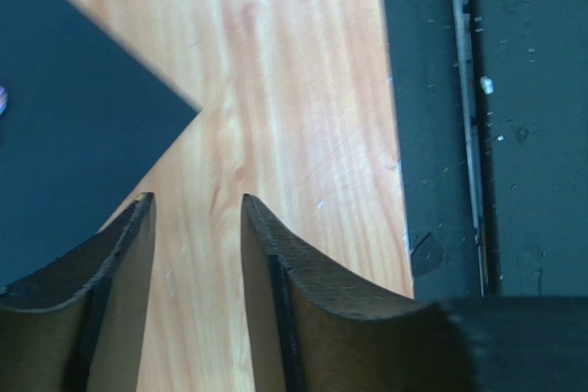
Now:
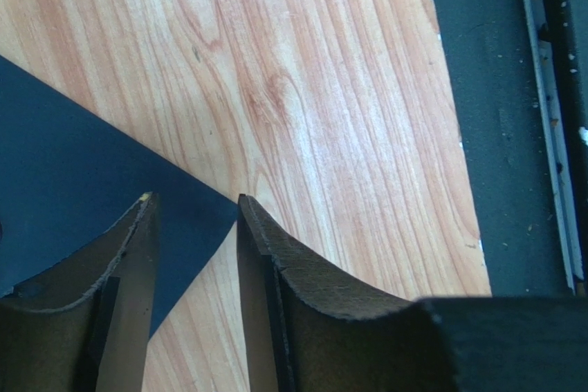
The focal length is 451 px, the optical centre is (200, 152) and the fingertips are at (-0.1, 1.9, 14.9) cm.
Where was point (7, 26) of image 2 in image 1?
out of view
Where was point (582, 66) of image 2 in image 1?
[486, 26]
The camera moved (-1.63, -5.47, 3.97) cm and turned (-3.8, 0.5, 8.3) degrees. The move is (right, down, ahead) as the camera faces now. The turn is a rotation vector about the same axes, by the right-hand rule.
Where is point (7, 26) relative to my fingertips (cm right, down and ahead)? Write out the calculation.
In image 1: out of view, so can't triangulate
Estimated depth ≈ 15.8 cm
Right of the camera = (x − centre x) × depth / focal length = (7 − 200) × 15.8 / 451 = -6.8 cm
Down from the camera = (y − centre y) × depth / focal length = (26 − 152) × 15.8 / 451 = -4.4 cm
Offset = (right, down, depth) − fingertips = (-6.8, -4.4, 15.8) − (-0.1, 1.9, 14.9) = (-6.7, -6.3, 0.9) cm
Between the fingers? no
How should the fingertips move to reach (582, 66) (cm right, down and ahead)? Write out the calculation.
In image 1: (486, 26)
Lens distortion: small
Without the rotation = (486, 26) rotated by (3.8, -0.5, -8.3) degrees = (464, -47)
Disparity in x = 464 − 582 = -118 px
Pixels from centre = 464 − 200 = 264 px
Depth = (focal length × move right − pixels from centre × move ahead) / disparity = (451 × (-1.63) − 264 × 3.97) / (-118) = (-735.13 − 1048.08) / (-118) = -1783.21 / (-118) = 15.1 cm
Right of the camera ≈ 13.0 cm
Down from the camera ≈ -2.9 cm
Offset = (right, down, depth) − fingertips = (13.0, -2.9, 15.1) − (-0.1, 1.9, 14.9) = (13.1, -4.8, 0.2) cm
Between the fingers? no
